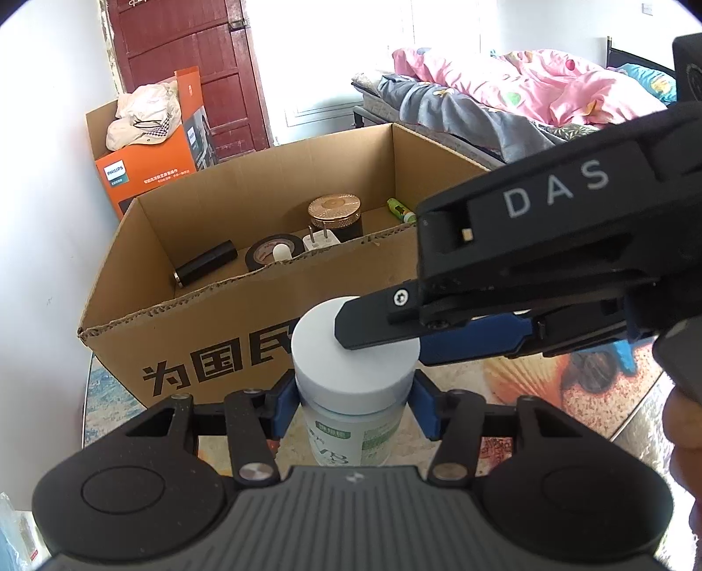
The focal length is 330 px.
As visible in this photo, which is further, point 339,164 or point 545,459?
point 339,164

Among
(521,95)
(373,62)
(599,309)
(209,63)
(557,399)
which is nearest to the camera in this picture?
(599,309)

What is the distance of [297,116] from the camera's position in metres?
1.830

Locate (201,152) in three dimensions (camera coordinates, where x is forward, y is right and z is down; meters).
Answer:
(1.198, -0.653, -0.633)

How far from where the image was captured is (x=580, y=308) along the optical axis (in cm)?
11.1

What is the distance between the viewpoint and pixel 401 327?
4.04 inches

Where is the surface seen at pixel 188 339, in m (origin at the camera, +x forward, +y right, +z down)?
(0.174, -0.097, 0.023)

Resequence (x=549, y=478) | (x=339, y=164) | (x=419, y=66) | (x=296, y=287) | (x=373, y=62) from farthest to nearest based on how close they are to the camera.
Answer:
1. (x=373, y=62)
2. (x=419, y=66)
3. (x=339, y=164)
4. (x=296, y=287)
5. (x=549, y=478)

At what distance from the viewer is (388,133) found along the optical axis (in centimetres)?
35.4

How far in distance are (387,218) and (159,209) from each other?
27.2 cm

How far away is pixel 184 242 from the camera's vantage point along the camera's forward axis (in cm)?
34.5

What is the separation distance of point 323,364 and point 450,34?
2.522 m

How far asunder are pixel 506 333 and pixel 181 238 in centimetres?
35.0

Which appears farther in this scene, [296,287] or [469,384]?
[469,384]

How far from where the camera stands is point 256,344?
197mm

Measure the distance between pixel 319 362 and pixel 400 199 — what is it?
33.7 cm

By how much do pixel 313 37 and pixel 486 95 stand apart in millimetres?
1468

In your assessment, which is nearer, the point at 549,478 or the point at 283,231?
the point at 549,478

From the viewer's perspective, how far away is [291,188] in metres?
0.359

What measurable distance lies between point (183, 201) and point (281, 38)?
1.849m

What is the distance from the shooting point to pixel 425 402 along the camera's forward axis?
10.6cm

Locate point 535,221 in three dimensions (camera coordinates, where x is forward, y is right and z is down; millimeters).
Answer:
(50, 32, -14)

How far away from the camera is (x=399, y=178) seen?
38.7cm
